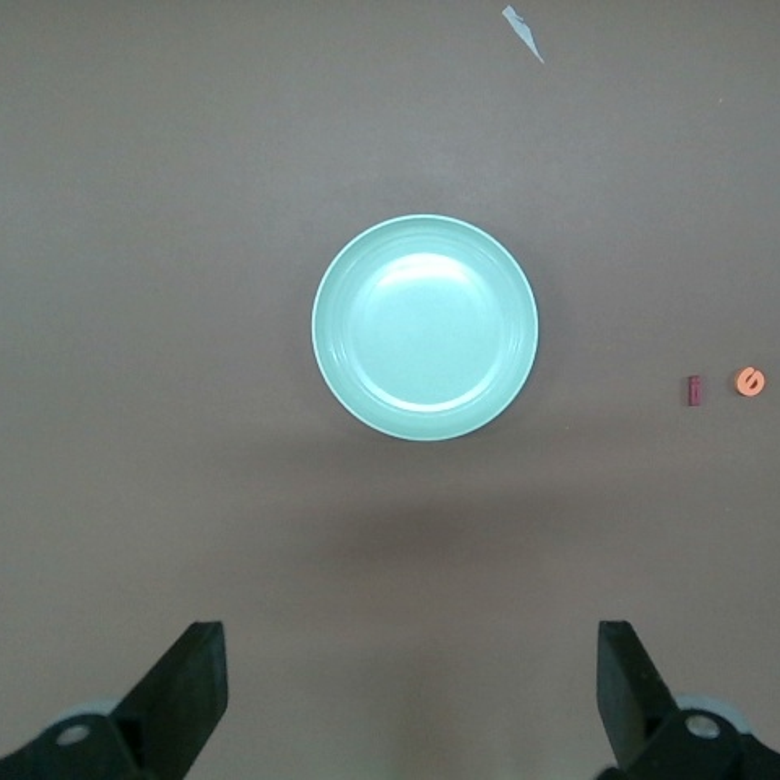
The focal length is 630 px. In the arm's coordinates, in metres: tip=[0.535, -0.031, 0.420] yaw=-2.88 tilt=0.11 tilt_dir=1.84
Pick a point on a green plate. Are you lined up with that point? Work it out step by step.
Green plate: at (424, 320)
Spot straight below the gripper: (441, 375)
Error right in the image ~ -0.014 m
Error up in the image ~ 0.050 m
Image right, in the arm's axes = (cos(yaw), sin(yaw)) = (cos(-2.88), sin(-2.88)) = (-0.966, -0.259)
Image up, in the arm's axes = (-sin(yaw), cos(yaw)) = (0.259, -0.966)
Move = error right * image right + error up * image up = -0.014 * (-0.966, -0.259) + 0.050 * (0.259, -0.966) = (0.026, -0.045) m
Target = tip + move = (0.535, -0.031) + (0.026, -0.045) = (0.561, -0.076) m
Distance to move = sqrt(0.026**2 + (-0.045)**2) = 0.052 m
Lined up (within 0.02 m)? 0.052 >= 0.02, so no
